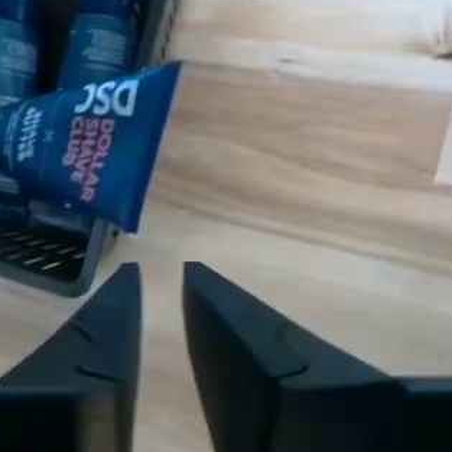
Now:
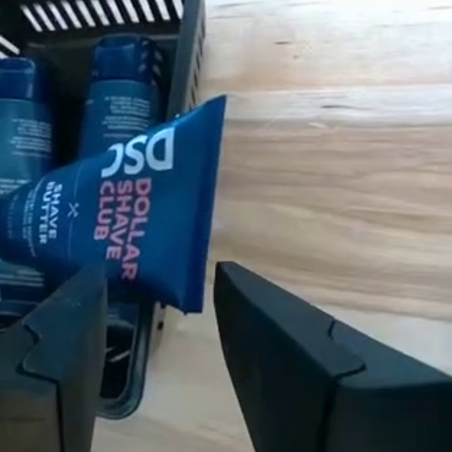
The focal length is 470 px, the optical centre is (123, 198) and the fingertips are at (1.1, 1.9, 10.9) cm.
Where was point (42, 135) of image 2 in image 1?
[28, 56]
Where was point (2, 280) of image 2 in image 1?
out of view
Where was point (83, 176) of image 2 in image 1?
[59, 108]
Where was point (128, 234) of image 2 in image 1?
[90, 164]
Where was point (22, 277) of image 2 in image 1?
[0, 184]
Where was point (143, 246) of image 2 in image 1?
[101, 175]
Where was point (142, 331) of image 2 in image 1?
[96, 237]
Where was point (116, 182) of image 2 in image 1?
[85, 119]
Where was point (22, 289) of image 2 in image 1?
[0, 194]
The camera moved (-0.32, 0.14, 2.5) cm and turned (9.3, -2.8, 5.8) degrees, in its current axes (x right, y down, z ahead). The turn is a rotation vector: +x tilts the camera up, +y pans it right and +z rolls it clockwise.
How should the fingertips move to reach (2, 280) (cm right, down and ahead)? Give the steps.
Same point in image 1: out of view, so can't triangulate
Estimated depth: about 17.5 cm
Right of the camera = (x - centre x) * depth / focal length = (2 - 123) * 17.5 / 470 = -4.5 cm
Down from the camera = (y - centre y) * depth / focal length = (280 - 198) * 17.5 / 470 = 3.1 cm
From the fingertips = (right, down, depth) - fingertips = (-4.5, 3.1, 17.5) - (1.1, 1.9, 10.9) = (-5.6, 1.2, 6.6) cm
Between the fingers? no
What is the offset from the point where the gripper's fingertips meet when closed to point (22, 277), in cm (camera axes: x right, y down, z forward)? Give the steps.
Same point in image 1: (0, 184)
Lens distortion: small
With the camera's turn undone = (0, 184) rotated by (-9.3, 2.8, -5.8) degrees = (26, 272)
Shift in y = 272 - 277 = -5 px, too small to triangulate
Estimated depth: about 17.4 cm
Right of the camera = (x - centre x) * depth / focal length = (22 - 123) * 17.4 / 470 = -3.7 cm
Down from the camera = (y - centre y) * depth / focal length = (277 - 198) * 17.4 / 470 = 2.9 cm
From the fingertips = (right, down, depth) - fingertips = (-3.7, 2.9, 17.4) - (1.1, 1.9, 10.9) = (-4.8, 1.0, 6.5) cm
Between the fingers? no
